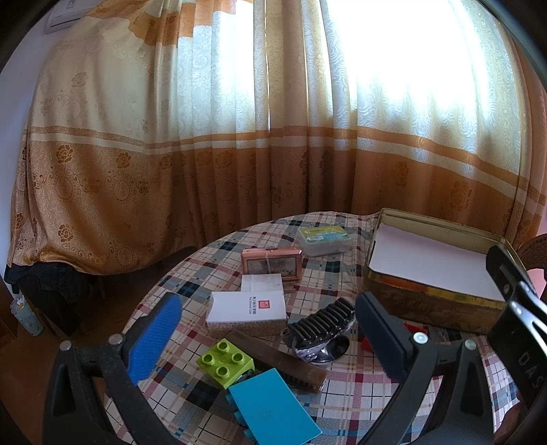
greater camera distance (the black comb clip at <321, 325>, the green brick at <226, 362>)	the black comb clip
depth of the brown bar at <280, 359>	142 millimeters
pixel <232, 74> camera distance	658 millimeters
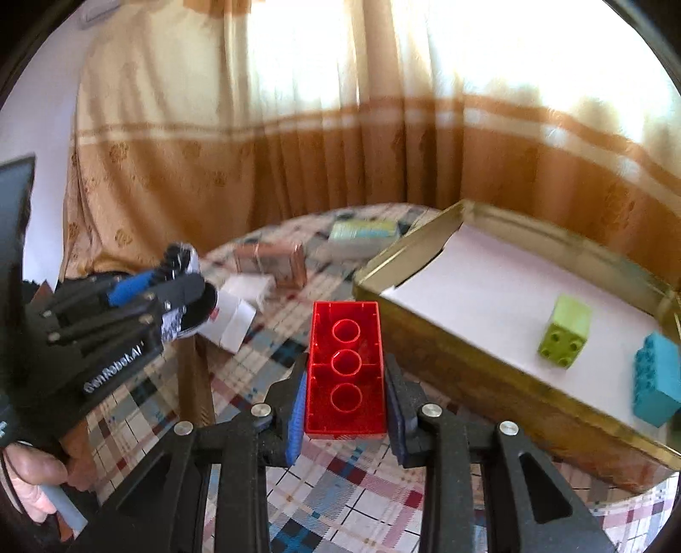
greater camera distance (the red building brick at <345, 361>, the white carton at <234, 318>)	the white carton
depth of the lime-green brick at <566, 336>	124 millimeters
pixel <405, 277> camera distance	233 millimeters
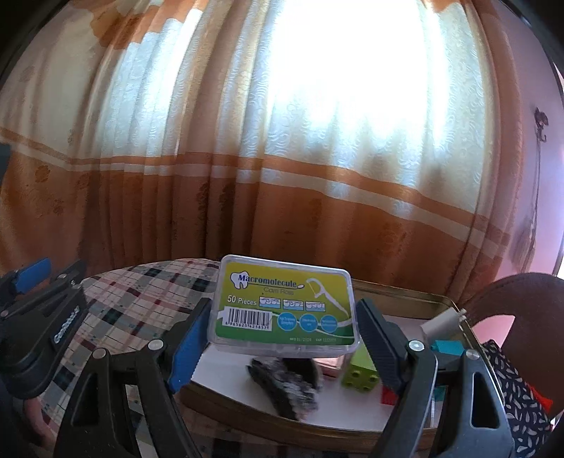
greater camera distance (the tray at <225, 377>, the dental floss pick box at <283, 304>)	the tray
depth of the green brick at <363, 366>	152 millimeters
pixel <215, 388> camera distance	146 millimeters
